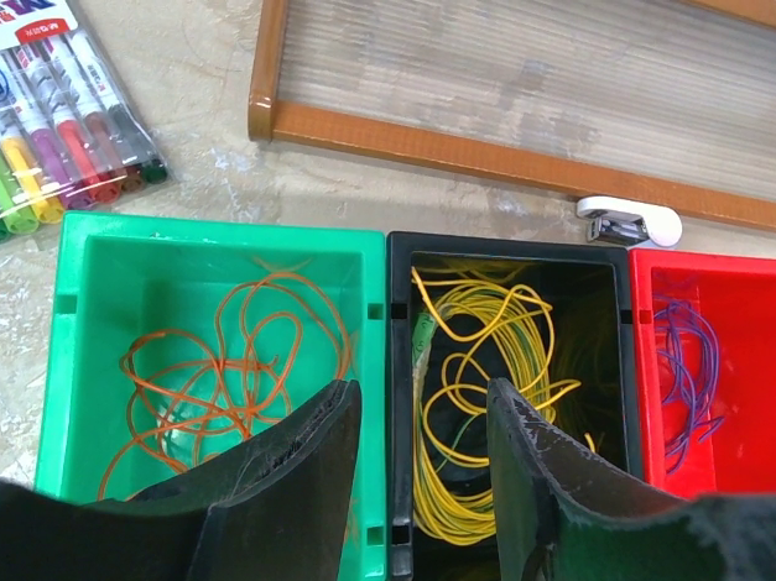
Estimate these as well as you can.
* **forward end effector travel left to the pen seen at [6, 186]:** 126 millimetres.
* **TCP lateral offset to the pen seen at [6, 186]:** Left 201 millimetres.
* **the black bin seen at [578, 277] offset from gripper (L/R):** Right 73 millimetres.
